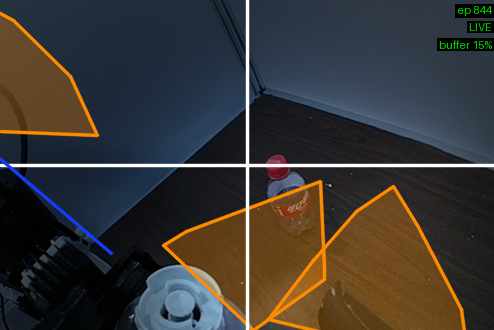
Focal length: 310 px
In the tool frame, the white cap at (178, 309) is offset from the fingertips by 1.0 cm left, 0.3 cm up and 0.2 cm back.
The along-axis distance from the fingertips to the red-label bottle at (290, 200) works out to 30.7 cm.
